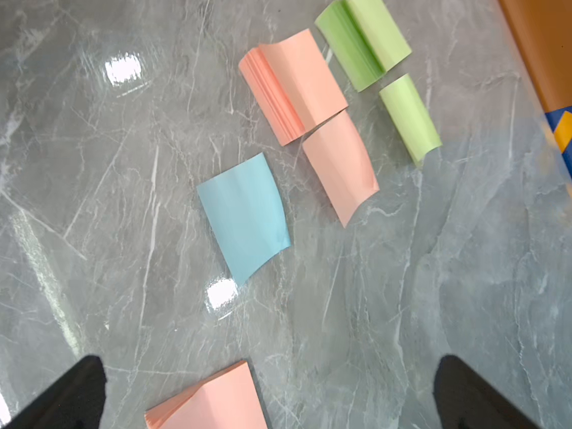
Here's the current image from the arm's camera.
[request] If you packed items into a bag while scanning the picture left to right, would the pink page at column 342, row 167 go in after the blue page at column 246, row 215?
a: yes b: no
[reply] a
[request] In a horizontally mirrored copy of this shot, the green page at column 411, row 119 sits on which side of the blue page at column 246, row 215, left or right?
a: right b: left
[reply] b
